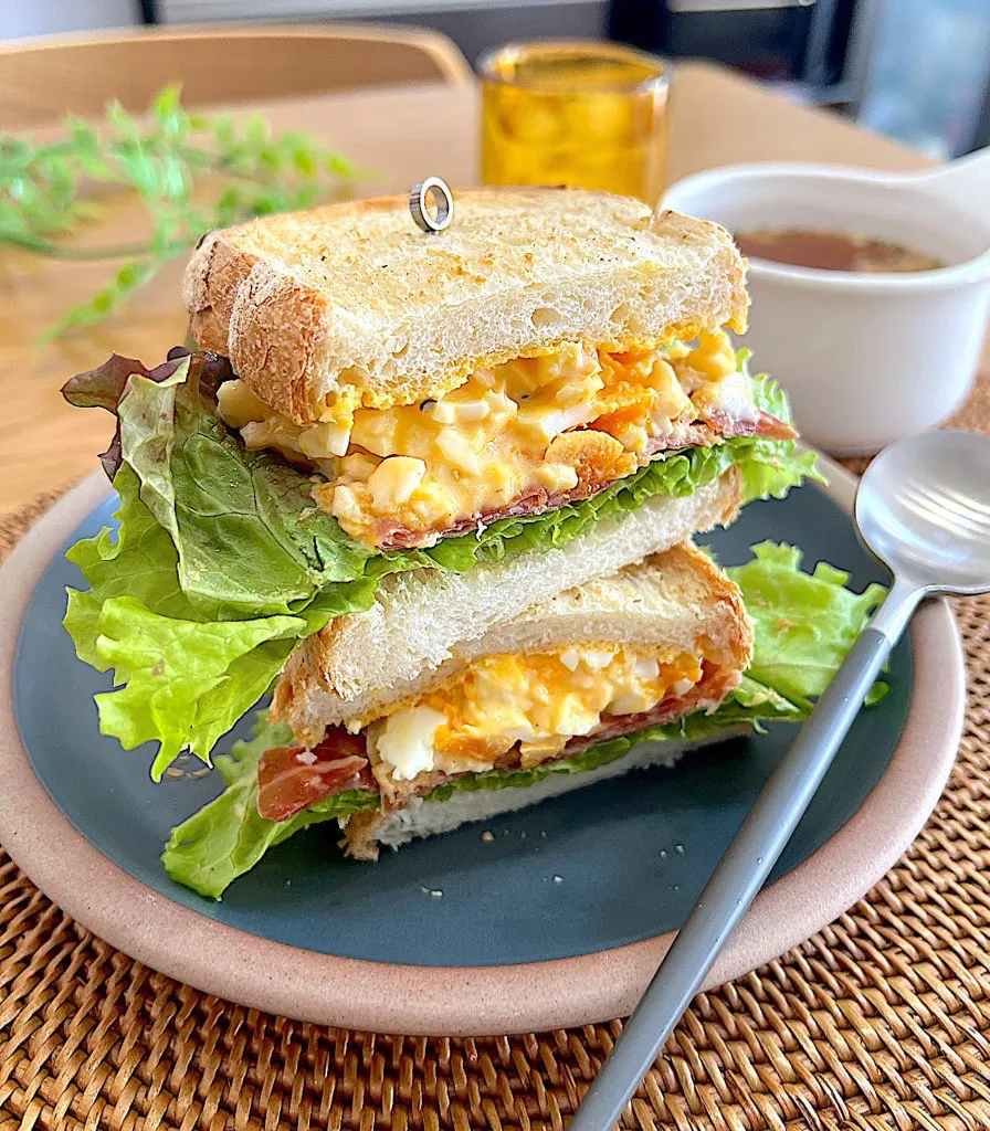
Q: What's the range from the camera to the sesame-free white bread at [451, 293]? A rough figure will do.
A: Roughly 13 in from the viewpoint.
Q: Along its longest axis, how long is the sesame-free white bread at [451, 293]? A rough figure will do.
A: It comes to about 4 in.
